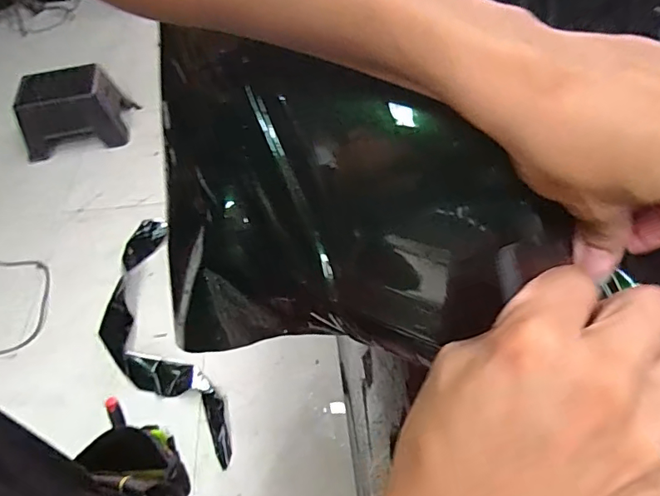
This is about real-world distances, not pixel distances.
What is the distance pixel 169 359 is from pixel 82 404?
0.852 ft

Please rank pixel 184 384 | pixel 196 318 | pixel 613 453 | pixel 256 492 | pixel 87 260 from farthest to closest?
pixel 87 260, pixel 184 384, pixel 256 492, pixel 196 318, pixel 613 453

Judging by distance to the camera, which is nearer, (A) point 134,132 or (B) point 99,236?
(B) point 99,236

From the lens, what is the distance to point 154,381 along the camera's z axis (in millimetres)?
1508

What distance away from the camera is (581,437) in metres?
0.14

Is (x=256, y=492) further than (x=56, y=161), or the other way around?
(x=56, y=161)

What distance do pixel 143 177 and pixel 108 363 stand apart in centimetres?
77.4

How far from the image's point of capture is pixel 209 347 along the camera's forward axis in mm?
307

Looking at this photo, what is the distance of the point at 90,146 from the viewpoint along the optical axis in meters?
2.07

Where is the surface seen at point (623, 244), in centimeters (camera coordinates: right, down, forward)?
(13.3, -0.2, 22.6)

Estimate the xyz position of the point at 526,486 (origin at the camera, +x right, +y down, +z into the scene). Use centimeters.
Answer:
(5.7, 6.9, 14.6)

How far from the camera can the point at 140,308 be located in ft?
5.32

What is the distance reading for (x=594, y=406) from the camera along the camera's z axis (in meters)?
0.14

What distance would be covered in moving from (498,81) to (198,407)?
1.43 meters

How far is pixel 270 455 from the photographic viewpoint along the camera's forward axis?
1.36 meters

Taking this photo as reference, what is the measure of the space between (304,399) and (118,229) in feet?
3.14

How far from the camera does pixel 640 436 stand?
0.14 metres

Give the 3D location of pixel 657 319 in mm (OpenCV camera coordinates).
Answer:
(106, 23, 161)

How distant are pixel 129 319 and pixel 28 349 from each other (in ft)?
0.98

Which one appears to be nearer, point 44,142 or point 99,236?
point 99,236

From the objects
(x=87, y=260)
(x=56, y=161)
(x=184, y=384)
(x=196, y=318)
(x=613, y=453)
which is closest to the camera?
(x=613, y=453)

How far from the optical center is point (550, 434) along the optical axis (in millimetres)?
144

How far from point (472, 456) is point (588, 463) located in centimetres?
3.2
